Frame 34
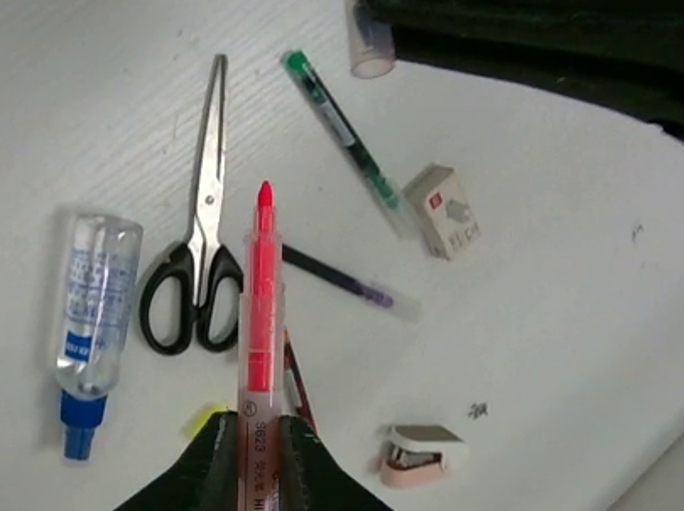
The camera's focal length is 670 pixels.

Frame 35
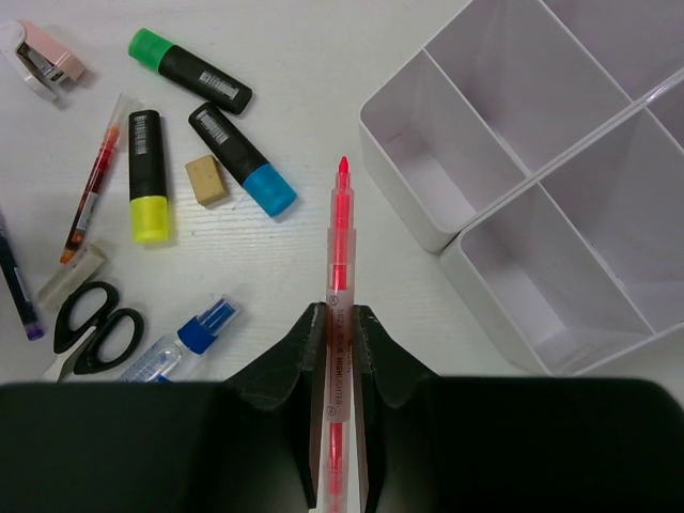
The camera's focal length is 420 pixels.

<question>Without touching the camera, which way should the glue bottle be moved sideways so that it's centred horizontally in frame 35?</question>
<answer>Right.</answer>
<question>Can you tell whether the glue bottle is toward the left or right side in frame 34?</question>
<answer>Left.</answer>
